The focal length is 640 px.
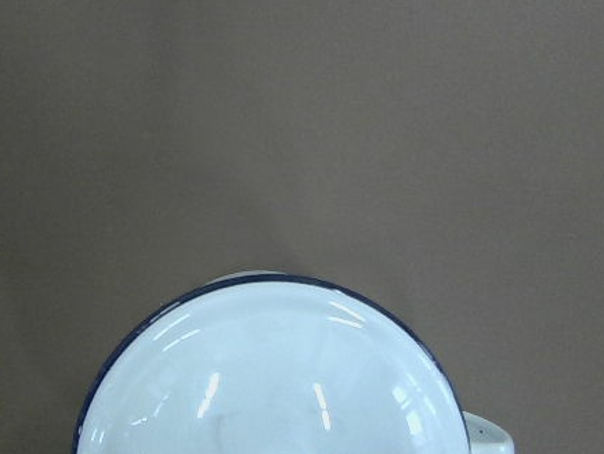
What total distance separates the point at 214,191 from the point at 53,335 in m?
0.093

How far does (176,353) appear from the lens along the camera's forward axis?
161 mm

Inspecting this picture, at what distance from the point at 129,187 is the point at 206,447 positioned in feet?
0.454

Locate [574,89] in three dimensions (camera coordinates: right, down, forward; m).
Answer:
(0.118, -0.060, 0.289)

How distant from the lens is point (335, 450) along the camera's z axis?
0.167 m

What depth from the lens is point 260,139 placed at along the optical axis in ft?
0.903

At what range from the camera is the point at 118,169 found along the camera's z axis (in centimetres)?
26.9

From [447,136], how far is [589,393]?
0.128m

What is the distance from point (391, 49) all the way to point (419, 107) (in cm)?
2.8

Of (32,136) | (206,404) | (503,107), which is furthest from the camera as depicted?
(503,107)

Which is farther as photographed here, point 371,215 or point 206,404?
point 371,215

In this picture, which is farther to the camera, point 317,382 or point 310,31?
point 310,31

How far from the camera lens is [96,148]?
268 mm

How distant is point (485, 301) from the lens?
286mm

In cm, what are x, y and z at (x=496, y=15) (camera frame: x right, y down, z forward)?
(8.4, -9.1, 28.5)

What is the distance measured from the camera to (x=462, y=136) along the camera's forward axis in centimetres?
28.4

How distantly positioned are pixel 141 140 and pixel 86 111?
2.7 cm

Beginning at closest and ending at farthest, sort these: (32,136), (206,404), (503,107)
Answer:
1. (206,404)
2. (32,136)
3. (503,107)

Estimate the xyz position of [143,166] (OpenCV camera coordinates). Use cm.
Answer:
(-6.8, -2.6, 27.0)

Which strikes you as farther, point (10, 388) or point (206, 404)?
point (10, 388)

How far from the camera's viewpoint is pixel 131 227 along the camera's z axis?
0.887 feet

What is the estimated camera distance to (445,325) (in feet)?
0.934

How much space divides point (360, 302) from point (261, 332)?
2.6 cm
